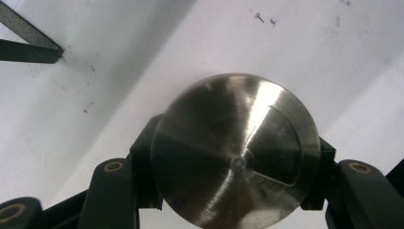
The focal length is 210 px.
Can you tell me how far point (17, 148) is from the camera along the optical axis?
0.598ft

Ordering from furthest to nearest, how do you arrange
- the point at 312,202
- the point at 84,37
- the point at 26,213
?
the point at 84,37 > the point at 312,202 > the point at 26,213

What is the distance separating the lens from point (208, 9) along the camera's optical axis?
16.1cm

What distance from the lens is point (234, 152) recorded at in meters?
0.070

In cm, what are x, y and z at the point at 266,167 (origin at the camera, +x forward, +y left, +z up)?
(7.0, -2.2, -1.8)

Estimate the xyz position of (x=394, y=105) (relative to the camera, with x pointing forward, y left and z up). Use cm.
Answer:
(17.9, -16.9, 0.8)

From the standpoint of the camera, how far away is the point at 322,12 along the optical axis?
16.3cm

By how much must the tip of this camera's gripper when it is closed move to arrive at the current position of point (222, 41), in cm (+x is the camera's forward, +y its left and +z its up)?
(5.4, -0.7, 6.5)

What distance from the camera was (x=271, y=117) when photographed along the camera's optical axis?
2.73 inches

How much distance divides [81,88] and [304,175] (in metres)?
0.175

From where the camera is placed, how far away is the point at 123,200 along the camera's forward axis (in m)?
0.056

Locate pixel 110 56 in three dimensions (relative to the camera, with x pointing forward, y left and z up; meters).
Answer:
(0.167, 0.074, 0.047)

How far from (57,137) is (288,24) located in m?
0.218

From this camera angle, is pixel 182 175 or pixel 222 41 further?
pixel 222 41

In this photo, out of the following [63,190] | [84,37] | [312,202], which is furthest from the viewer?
[63,190]

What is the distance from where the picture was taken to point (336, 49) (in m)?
0.169

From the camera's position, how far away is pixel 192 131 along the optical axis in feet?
0.232

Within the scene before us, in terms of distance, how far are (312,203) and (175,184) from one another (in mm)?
53

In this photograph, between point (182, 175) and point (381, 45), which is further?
point (381, 45)

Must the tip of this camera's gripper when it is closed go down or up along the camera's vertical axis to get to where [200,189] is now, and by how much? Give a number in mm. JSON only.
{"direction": "down", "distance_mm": 19}

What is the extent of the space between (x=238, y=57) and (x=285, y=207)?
0.125 meters

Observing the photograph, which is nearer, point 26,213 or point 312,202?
point 26,213

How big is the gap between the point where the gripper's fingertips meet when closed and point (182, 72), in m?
0.076

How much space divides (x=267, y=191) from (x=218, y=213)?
0.061 ft

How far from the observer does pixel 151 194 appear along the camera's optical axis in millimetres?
79

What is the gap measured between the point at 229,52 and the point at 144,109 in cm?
8.6

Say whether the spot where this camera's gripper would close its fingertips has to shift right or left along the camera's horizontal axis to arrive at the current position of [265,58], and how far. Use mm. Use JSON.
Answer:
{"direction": "right", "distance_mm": 42}
